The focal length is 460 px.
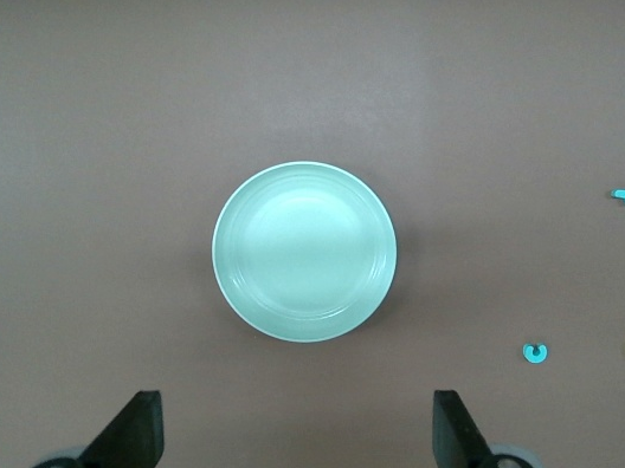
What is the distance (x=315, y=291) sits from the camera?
521mm

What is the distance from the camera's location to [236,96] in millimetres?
500

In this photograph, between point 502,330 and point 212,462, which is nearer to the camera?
point 502,330

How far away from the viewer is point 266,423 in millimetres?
553

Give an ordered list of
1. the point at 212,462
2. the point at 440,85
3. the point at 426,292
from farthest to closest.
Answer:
the point at 212,462 > the point at 426,292 > the point at 440,85

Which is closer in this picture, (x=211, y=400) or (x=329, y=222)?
(x=329, y=222)

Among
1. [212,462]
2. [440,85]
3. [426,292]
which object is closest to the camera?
[440,85]

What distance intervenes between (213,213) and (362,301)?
194 mm

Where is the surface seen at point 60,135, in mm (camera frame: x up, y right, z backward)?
(110, -280, -515)

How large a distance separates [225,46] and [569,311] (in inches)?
19.23

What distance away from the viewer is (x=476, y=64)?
0.48 m

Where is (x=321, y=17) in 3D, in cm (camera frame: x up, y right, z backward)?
(23.2, 1.0, -48.5)

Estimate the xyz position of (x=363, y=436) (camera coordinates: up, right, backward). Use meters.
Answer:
(-0.244, 0.062, -0.550)

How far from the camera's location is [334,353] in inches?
21.15

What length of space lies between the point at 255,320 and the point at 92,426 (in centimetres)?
25.0

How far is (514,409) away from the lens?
538mm

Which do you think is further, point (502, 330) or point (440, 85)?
point (502, 330)

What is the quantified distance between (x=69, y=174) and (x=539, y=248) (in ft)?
1.76

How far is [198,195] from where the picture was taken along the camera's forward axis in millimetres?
518

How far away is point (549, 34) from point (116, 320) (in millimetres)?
581

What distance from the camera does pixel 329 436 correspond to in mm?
552

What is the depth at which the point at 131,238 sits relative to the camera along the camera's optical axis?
20.78 inches

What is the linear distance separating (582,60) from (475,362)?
14.02 inches
